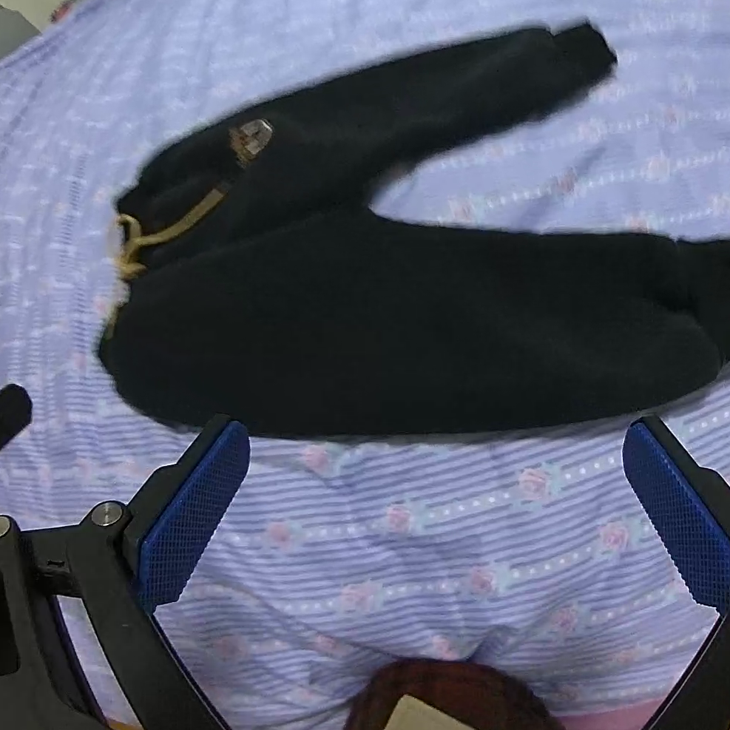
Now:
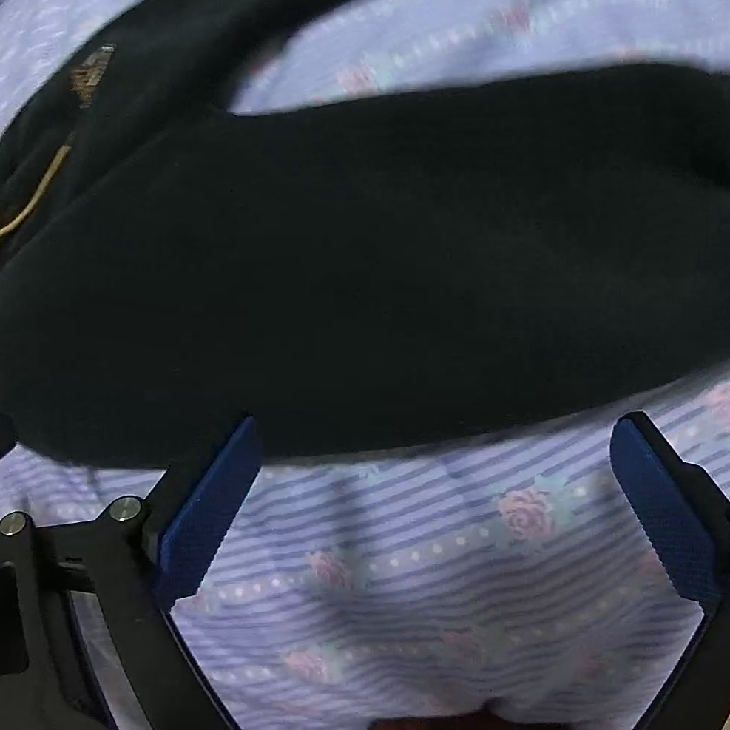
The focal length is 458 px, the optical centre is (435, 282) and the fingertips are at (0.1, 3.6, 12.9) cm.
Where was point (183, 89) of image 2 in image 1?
[336, 184]
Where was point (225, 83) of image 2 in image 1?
[367, 186]
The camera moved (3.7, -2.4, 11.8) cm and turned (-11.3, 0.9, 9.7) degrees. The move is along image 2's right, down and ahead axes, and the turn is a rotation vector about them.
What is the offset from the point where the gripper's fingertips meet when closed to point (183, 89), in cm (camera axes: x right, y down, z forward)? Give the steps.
Same point in image 1: (336, 184)
Lens distortion: too large to triangulate
Depth by eye: about 20.1 cm
Right of the camera: about -13.5 cm
Down from the camera: about -10.3 cm
From the fingertips = (right, down, depth) - fingertips = (-13.5, -10.3, 20.1) - (0.1, 3.6, 12.9) = (-13.6, -13.9, 7.2) cm
Between the fingers? no
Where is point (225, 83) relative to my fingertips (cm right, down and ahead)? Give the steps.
Same point in image 1: (367, 186)
Lens distortion: too large to triangulate
Depth by eye: about 21.0 cm
Right of the camera: about -11.2 cm
Down from the camera: about -10.7 cm
From the fingertips = (right, down, depth) - fingertips = (-11.2, -10.7, 21.0) - (0.1, 3.6, 12.9) = (-11.3, -14.3, 8.1) cm
Between the fingers? no
